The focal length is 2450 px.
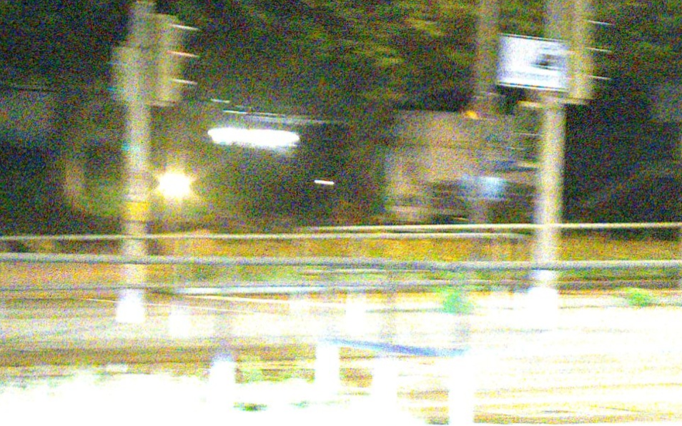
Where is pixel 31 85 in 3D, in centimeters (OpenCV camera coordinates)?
(-666, -272, 5268)

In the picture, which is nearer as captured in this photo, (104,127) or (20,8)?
(20,8)

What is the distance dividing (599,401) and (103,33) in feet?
99.1

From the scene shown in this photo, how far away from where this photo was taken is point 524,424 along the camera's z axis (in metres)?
13.4

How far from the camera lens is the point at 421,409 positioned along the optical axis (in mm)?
15047

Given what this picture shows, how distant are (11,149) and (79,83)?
571 centimetres

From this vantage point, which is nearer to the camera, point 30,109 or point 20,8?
point 20,8

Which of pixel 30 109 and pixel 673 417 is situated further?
pixel 30 109

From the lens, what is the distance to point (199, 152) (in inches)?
2066

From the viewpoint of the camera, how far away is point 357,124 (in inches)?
2259

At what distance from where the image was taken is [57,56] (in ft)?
160

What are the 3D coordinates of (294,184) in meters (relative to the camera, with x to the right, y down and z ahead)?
(-1.03, -0.61, 53.82)

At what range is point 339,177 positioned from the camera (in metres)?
55.8

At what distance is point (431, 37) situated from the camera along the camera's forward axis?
45.0 meters

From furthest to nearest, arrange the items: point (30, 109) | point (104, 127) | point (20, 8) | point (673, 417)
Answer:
1. point (30, 109)
2. point (104, 127)
3. point (20, 8)
4. point (673, 417)

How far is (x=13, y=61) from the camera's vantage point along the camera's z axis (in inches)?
2067

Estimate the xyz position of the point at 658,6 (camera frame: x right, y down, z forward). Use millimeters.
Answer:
(5909, -3827, 45757)

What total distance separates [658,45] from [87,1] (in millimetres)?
10534

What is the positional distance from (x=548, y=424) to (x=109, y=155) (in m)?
38.5

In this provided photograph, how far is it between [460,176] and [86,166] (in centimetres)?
765

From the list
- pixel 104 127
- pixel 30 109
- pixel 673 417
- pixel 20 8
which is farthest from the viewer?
pixel 30 109

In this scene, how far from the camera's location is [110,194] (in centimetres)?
5148

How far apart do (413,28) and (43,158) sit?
11075 millimetres
